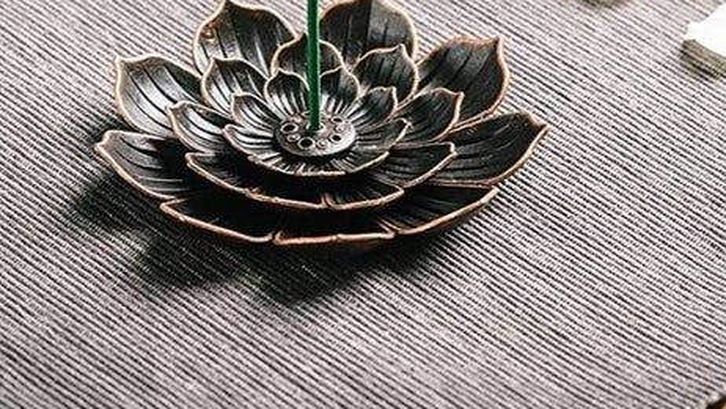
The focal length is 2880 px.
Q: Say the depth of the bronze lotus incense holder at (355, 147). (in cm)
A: 65.1 centimetres
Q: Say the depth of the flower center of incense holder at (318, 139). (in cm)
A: 64.9 centimetres
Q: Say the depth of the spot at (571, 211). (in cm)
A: 65.6 centimetres
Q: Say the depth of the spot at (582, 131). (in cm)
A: 67.8 centimetres
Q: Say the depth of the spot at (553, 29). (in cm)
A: 70.9 centimetres
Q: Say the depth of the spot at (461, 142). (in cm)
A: 65.9 centimetres
